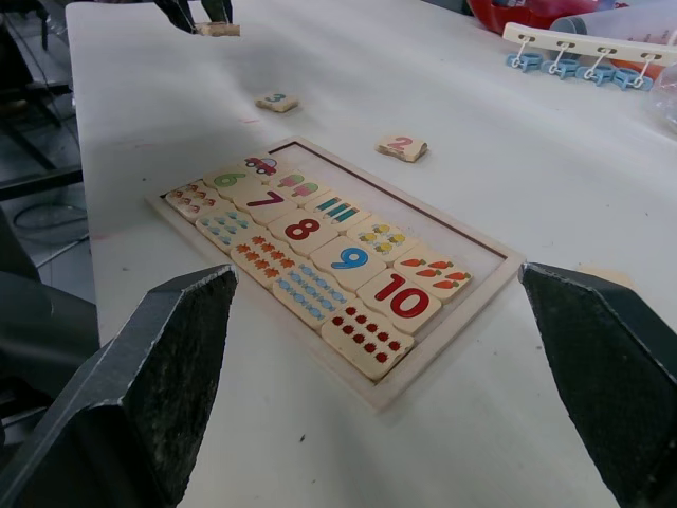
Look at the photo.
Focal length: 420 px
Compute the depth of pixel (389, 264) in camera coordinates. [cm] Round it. About 22 cm.
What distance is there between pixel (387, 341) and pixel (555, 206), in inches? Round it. Close to 6 in.
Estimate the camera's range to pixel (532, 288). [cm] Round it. That's 10 cm.
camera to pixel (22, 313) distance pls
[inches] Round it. Its depth is about 13 in.
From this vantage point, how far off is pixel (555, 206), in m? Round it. 0.27 m from the camera.
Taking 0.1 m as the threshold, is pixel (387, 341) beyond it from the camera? Yes
